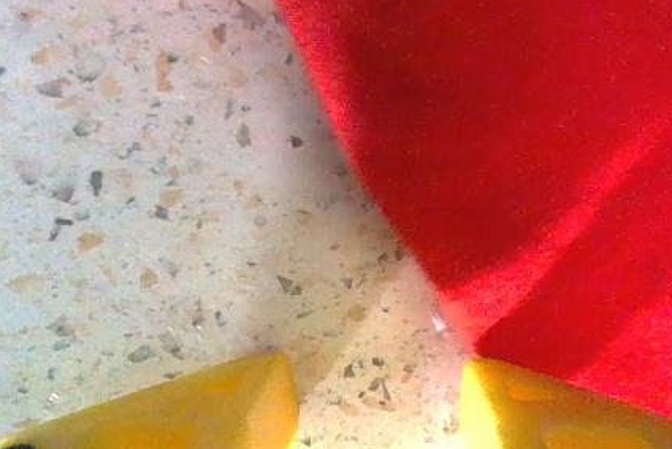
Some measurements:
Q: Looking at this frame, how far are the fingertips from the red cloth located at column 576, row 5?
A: 64 mm
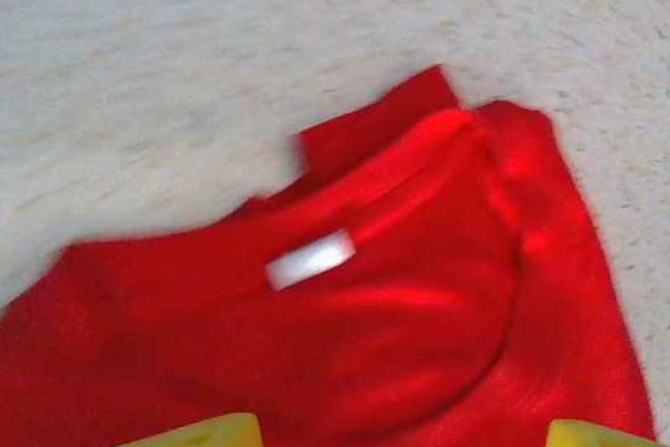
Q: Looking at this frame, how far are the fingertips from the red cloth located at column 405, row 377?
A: 96 mm
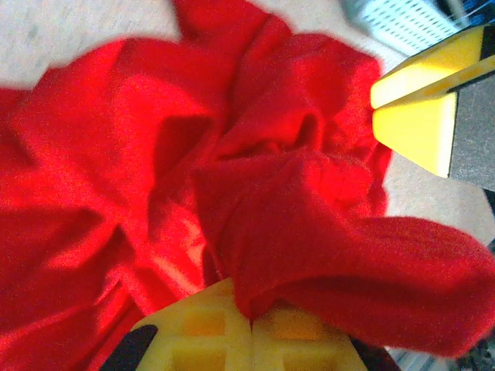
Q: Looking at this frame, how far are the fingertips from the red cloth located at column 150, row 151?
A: 104 mm
